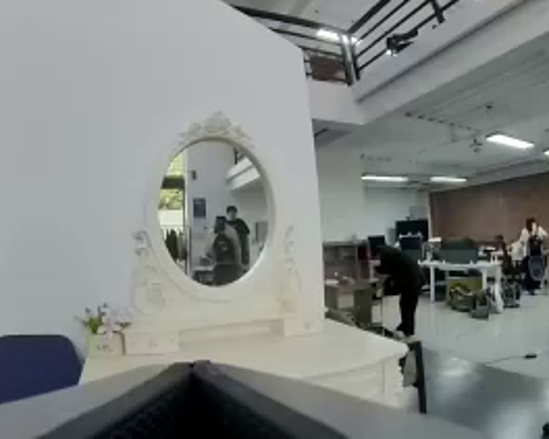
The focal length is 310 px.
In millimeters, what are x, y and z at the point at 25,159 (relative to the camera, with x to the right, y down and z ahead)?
(-843, -213, 849)

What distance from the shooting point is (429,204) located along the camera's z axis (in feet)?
20.436

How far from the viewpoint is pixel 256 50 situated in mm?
1334

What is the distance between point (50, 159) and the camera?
89.3 cm

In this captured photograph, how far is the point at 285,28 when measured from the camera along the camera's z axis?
3.657m

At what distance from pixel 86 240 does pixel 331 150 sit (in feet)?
13.760

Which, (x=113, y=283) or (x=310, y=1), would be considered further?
(x=310, y=1)

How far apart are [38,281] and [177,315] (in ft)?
1.668

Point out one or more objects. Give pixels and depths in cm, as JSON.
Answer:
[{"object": "table", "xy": [300, 350], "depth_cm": 98.2}]

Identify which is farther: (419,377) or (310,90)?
(310,90)

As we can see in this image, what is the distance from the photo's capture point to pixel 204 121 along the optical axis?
1122 millimetres

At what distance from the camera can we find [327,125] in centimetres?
345.8

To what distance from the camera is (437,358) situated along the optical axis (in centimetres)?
337.6

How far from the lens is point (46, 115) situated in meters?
0.887

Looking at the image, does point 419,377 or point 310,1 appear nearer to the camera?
point 419,377

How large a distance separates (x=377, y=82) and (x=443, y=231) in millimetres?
3929

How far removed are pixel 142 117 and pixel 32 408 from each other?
3.841ft

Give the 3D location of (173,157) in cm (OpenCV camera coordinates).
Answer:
(-35.7, -22.8, 107.6)
